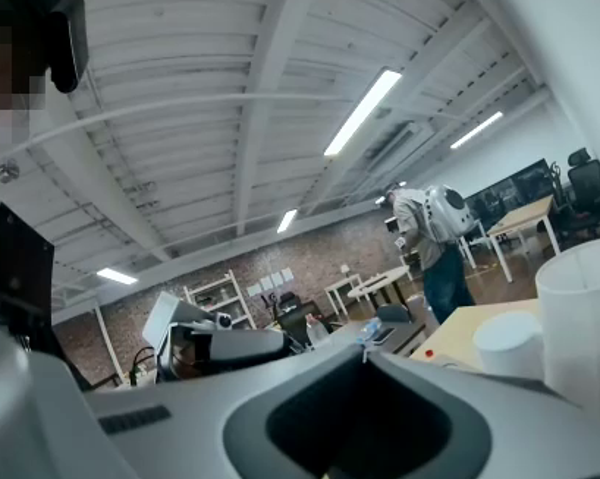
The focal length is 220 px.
distance from camera to the point at (x=502, y=134)?
[A] 2.87 meters
[B] 5.70 meters
Answer: A
Work out how far the point at (x=502, y=134) is from the point at (x=399, y=160).
[A] 2.21 meters
[B] 3.63 meters
Answer: A
The point at (x=399, y=160) closer than the point at (x=308, y=221)?
[A] Yes
[B] No
Answer: A
